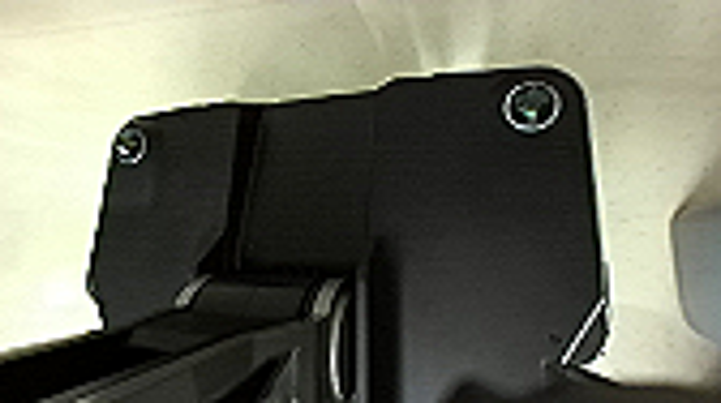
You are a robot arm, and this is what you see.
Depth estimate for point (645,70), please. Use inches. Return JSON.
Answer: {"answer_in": 24.9}
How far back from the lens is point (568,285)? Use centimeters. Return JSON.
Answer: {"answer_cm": 37.7}
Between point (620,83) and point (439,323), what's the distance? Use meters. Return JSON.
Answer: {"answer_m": 0.532}
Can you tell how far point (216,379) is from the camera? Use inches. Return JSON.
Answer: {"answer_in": 9.3}
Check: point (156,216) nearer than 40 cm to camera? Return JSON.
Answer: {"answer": false}
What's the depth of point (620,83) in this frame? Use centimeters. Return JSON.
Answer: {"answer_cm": 64.0}
